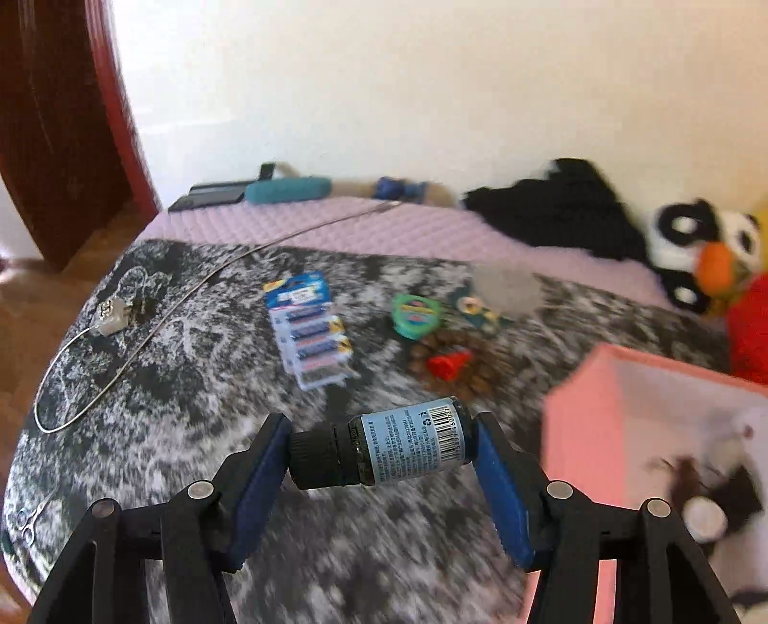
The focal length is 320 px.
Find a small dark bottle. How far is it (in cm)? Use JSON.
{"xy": [384, 447], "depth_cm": 9.7}
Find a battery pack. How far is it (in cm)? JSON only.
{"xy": [310, 329], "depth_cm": 41.3}
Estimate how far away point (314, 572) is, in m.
0.23
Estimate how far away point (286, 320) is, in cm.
41.8
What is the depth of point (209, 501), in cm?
6.3
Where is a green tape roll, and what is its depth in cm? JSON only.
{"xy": [415, 315], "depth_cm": 41.4}
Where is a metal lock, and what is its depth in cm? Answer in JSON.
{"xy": [113, 317], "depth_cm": 38.1}
